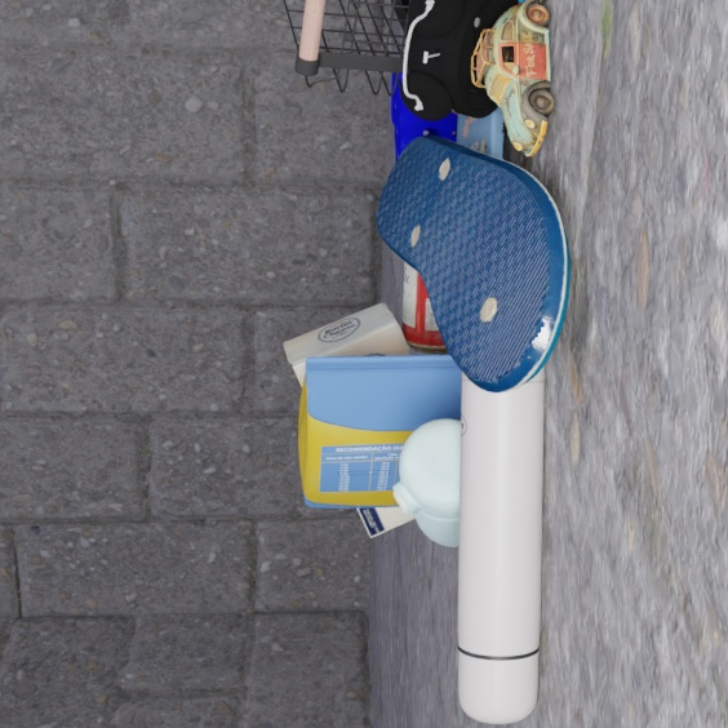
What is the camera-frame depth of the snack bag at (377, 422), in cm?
97.8
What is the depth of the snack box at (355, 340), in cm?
112.5
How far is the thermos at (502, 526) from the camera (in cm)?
74.3
